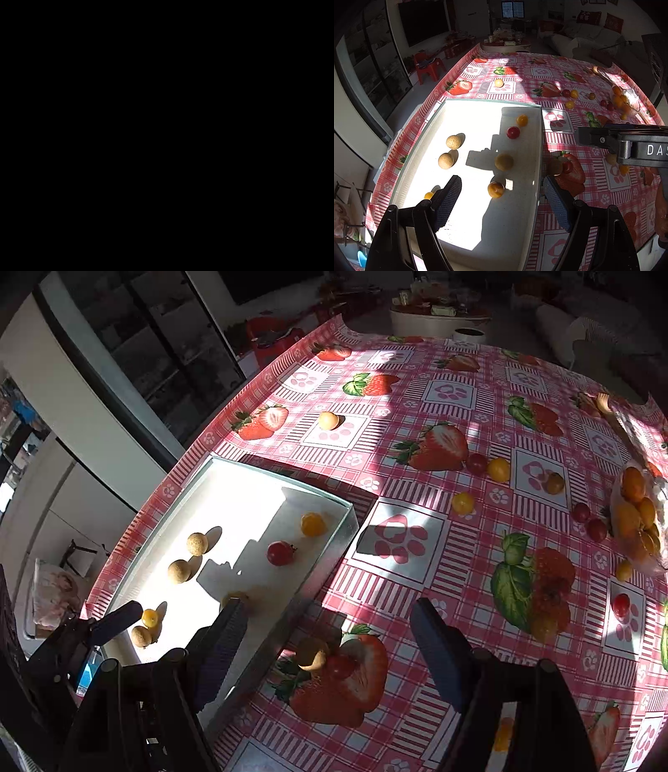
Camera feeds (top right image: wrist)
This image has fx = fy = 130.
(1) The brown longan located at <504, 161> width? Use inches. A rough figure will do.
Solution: 1 in
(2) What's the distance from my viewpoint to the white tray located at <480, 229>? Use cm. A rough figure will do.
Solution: 14 cm
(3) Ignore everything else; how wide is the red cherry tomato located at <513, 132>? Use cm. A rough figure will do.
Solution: 2 cm
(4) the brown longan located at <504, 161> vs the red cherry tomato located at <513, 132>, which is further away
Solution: the red cherry tomato
